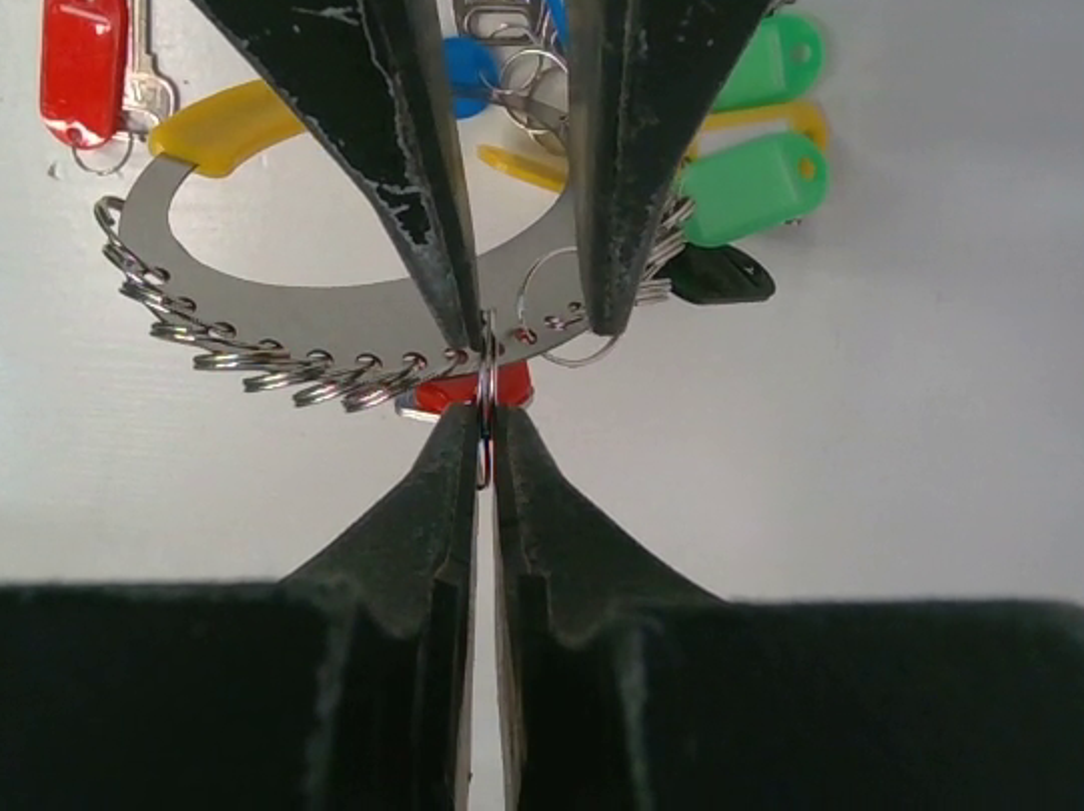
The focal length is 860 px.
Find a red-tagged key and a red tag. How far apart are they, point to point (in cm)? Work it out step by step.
Red-tagged key: pixel (85, 9), depth: about 22.8 cm
Red tag: pixel (449, 391), depth: about 14.7 cm
Offset in the image plane: about 14.0 cm
Depth offset = 22.8 - 14.7 = 8.1 cm
Straight-line distance = sqrt(offset in the image plane^2 + depth offset^2) = sqrt(14.0^2 + 8.1^2) = 16.2 cm
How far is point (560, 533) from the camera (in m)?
0.094
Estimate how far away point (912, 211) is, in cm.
24.6
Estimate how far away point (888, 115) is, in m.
0.234
